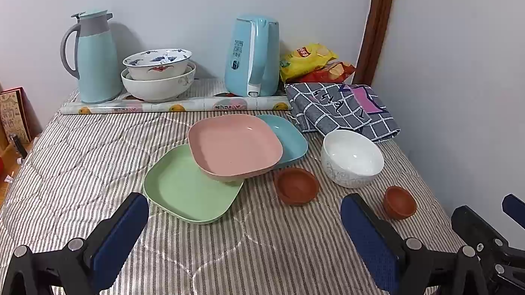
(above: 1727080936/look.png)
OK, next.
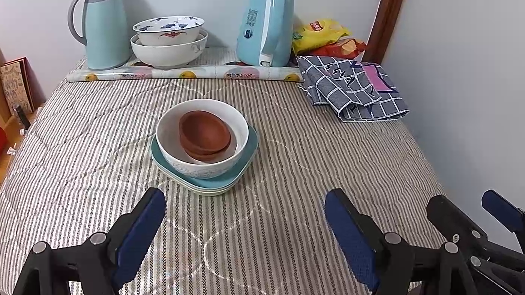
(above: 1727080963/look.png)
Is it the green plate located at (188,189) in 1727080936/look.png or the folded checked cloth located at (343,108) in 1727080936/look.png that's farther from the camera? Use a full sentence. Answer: Of the pair the green plate located at (188,189) in 1727080936/look.png and the folded checked cloth located at (343,108) in 1727080936/look.png, the one farther out is the folded checked cloth.
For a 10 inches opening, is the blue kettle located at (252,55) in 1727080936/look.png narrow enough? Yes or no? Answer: yes
